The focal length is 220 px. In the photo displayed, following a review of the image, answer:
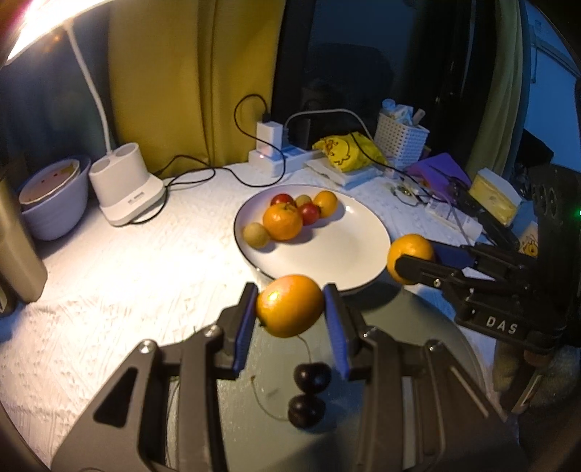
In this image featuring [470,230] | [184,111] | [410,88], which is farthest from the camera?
[410,88]

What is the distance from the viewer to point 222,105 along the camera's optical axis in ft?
1.002

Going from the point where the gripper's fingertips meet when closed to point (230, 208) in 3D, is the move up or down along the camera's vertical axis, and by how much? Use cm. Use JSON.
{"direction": "up", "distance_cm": 7.1}

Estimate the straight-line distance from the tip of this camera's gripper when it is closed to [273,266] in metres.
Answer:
0.096

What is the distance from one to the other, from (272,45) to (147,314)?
1.244ft

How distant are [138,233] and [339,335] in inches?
10.60

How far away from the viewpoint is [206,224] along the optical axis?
27.0 cm

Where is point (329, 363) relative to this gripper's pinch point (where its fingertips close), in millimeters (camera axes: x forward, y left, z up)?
(31, -34, -72)

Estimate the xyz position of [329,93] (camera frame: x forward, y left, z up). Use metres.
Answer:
(0.477, -0.103, 0.357)

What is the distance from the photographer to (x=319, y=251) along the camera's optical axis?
249mm

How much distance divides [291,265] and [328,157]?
26.6 cm

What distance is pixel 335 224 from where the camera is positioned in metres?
0.288

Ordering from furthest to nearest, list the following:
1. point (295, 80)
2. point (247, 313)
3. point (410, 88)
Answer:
point (410, 88) → point (295, 80) → point (247, 313)

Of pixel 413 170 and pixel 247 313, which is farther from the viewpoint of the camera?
pixel 413 170

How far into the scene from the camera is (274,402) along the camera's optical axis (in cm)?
13.2

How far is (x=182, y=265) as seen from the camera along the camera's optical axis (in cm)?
21.8

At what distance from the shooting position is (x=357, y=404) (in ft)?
0.440

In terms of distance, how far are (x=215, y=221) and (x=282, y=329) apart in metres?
0.206

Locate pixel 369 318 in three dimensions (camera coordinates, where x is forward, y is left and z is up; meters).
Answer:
(0.196, -0.078, -0.082)

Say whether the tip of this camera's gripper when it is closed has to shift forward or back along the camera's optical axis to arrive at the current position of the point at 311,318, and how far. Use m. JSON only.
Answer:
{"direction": "back", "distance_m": 0.025}

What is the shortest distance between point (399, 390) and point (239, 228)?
21.1cm

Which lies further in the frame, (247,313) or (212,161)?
(212,161)

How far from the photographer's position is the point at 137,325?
157mm

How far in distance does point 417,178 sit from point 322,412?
0.443 meters

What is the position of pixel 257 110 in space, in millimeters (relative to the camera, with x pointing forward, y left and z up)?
(336, 54, 212)

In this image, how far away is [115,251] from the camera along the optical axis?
211 millimetres

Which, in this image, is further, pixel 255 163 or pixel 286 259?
pixel 255 163
